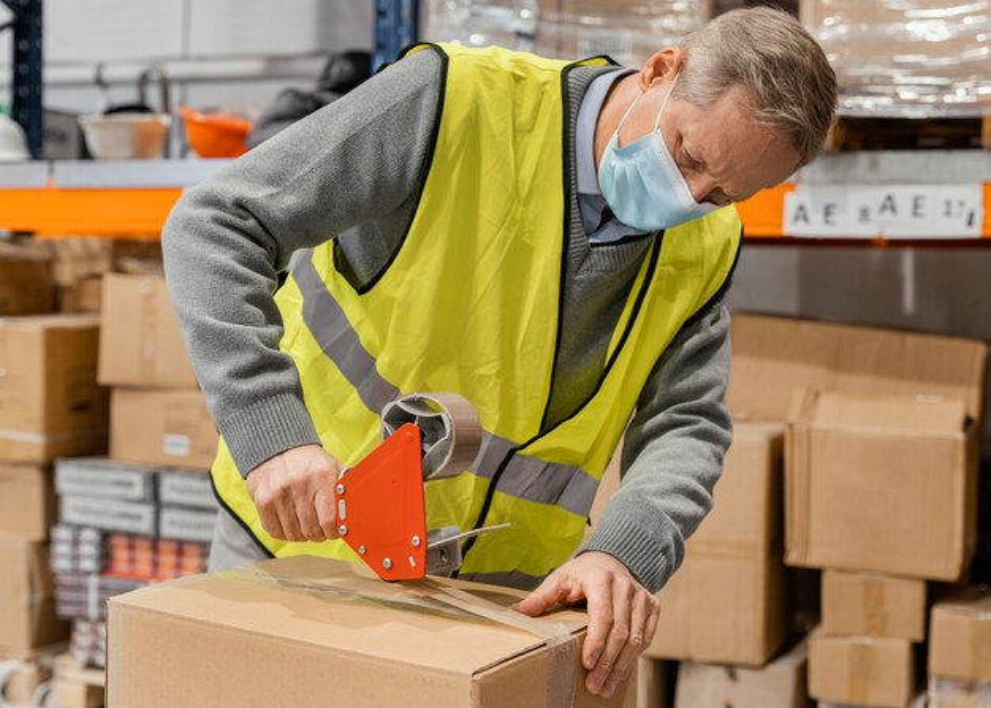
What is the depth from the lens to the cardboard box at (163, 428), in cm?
345.7
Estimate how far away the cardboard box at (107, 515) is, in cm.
348.0
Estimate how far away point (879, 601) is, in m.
2.781
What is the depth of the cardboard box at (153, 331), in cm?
343.0
